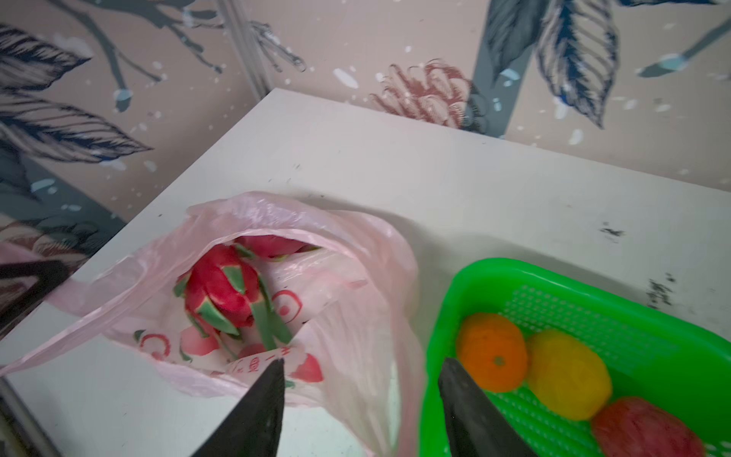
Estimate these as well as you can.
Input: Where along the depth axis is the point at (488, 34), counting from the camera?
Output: Relative to the camera, the point at (488, 34) sits at a depth of 16.6in.
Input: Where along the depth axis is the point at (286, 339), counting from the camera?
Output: Relative to the camera, the point at (286, 339) sits at a depth of 13.6in.
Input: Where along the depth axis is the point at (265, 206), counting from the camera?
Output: Relative to the camera, the point at (265, 206) sits at a depth of 12.0in.
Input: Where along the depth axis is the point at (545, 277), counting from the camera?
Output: Relative to the camera, the point at (545, 277) sits at a depth of 10.2in.
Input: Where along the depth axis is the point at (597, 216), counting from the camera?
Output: Relative to the camera, the point at (597, 216) sits at a depth of 15.7in.
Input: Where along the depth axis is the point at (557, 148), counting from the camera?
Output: Relative to the camera, the point at (557, 148) sits at a depth of 19.1in.
